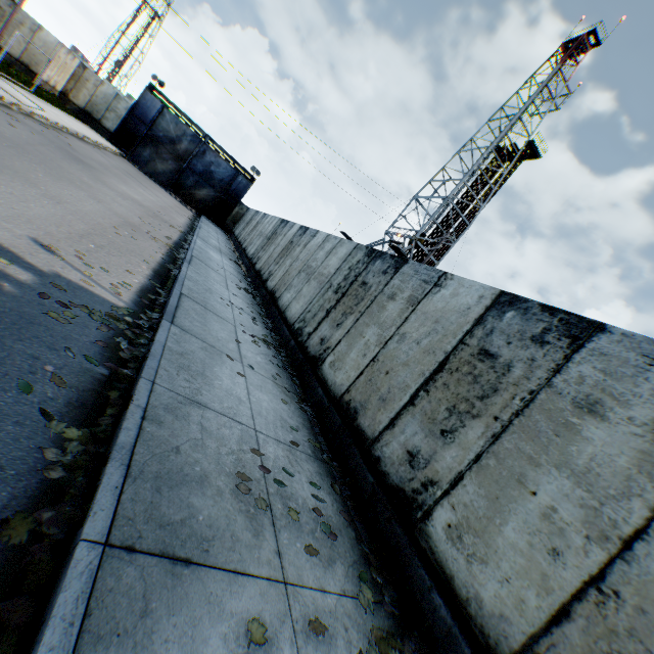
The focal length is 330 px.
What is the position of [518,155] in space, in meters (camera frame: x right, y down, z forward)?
(18.84, -16.83, 32.16)

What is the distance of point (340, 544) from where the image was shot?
338 cm

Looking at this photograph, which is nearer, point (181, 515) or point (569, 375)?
point (181, 515)

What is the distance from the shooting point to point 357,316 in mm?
6781

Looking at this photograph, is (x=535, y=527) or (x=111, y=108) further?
(x=111, y=108)

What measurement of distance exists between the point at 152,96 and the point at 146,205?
68.7ft

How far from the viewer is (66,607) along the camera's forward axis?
155 centimetres

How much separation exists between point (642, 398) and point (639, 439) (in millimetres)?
366

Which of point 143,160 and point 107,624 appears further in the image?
point 143,160

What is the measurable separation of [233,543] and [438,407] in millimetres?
2785

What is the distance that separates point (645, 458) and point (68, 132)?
24.3 m

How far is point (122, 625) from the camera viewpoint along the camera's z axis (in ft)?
5.34

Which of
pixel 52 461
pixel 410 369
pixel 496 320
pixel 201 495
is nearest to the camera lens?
pixel 52 461

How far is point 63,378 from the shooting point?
298 cm

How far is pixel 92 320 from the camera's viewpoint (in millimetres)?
4082

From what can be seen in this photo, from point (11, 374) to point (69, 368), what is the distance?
0.50m

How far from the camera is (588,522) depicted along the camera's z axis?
2.59 m

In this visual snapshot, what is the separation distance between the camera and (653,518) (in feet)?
7.73

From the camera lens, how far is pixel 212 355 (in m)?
5.17

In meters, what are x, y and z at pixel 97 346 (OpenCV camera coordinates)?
(-2.60, 0.23, 3.71)

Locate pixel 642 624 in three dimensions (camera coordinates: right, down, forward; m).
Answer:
(2.07, 1.95, 2.14)

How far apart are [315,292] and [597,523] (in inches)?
290

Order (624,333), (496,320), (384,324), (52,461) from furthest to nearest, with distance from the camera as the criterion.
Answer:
1. (384,324)
2. (496,320)
3. (624,333)
4. (52,461)
